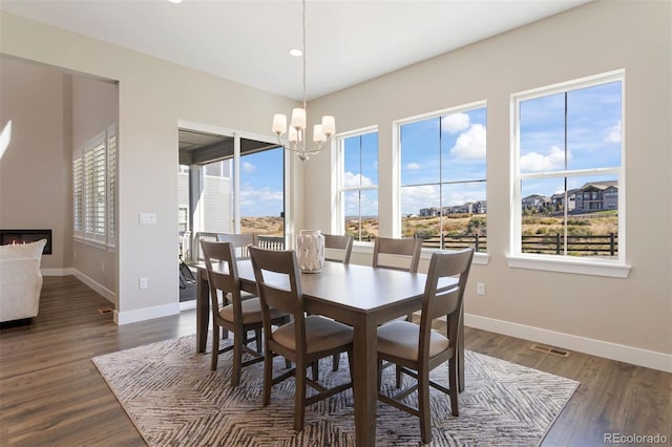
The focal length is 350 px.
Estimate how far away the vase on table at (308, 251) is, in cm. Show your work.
Edge pixels: (310, 230), (310, 273)
Real size ≈ 31.3 cm
Size in pixels = 273 - 230 = 43 px
Depth = focal length * real size / size in pixels = 350 * 31.3 / 43 = 254.8 cm
